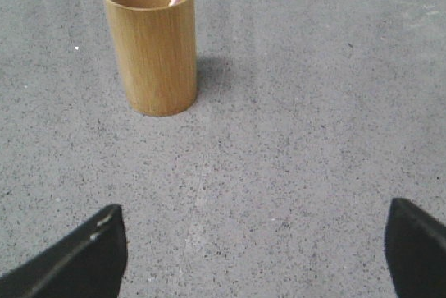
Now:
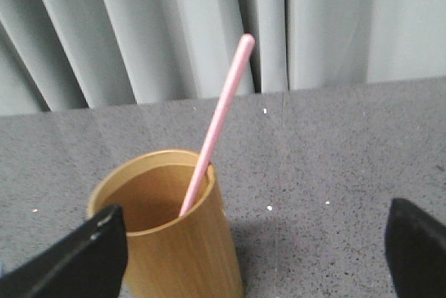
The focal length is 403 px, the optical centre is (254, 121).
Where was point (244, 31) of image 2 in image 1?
out of view
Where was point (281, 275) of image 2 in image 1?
[224, 88]
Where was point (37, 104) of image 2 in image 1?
out of view
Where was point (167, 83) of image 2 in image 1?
out of view
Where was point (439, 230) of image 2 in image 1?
on the gripper
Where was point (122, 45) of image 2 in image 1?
out of view
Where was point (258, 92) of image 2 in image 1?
out of view
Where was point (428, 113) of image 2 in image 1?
[354, 10]
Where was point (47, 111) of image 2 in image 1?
out of view
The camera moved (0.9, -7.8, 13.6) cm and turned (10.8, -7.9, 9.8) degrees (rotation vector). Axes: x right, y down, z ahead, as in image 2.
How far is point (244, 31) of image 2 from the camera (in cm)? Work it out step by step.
Match in image 1: out of view, so can't triangulate
Estimated depth ≈ 59.4 cm
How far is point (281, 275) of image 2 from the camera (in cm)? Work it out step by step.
Match in image 1: (224, 88)
Lens distortion: small
Without the rotation = (224, 88) rotated by (-10.8, 7.9, -9.8) degrees = (281, 165)
Shift in y = 165 − 275 = -110 px
Pixels from centre = 165 − 121 = 44 px
Depth = (focal length × move down − pixels from centre × move ahead) / shift = (403 × (-7.8) − 44 × 13.6) / (-110) = (-3143.4 − 598.4) / (-110) = -3741.8 / (-110) = 34.0 cm
